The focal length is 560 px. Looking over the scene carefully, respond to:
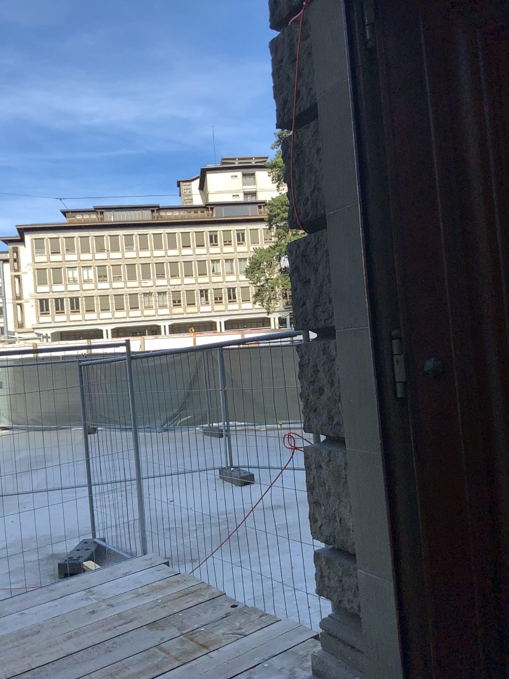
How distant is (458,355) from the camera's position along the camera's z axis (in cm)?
180

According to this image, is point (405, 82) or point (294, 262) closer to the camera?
point (405, 82)

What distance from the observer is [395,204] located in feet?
6.33

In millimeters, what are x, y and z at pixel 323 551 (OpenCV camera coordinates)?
(334, 1045, 2689)

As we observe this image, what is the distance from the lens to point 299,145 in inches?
105

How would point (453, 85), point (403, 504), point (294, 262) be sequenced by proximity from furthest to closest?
point (294, 262) → point (403, 504) → point (453, 85)

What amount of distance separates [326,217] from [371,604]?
165cm

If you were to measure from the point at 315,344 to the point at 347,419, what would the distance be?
360 millimetres

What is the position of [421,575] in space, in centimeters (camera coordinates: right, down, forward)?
(56, 81, 188)

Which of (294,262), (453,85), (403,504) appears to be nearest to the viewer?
(453,85)

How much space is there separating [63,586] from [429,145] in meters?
3.88

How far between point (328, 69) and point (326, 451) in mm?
1646

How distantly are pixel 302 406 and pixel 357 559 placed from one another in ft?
2.35

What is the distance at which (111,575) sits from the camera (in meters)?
4.21

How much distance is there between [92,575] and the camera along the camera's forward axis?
4.27 m

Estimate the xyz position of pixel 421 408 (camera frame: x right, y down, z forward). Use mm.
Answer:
(559, 254, 1878)

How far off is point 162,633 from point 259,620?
58 centimetres

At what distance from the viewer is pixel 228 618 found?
11.3 ft

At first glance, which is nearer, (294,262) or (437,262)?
(437,262)

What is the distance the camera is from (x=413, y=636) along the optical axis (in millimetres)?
1915

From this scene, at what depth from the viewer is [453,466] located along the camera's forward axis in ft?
5.94

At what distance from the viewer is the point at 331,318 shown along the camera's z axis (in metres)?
2.46
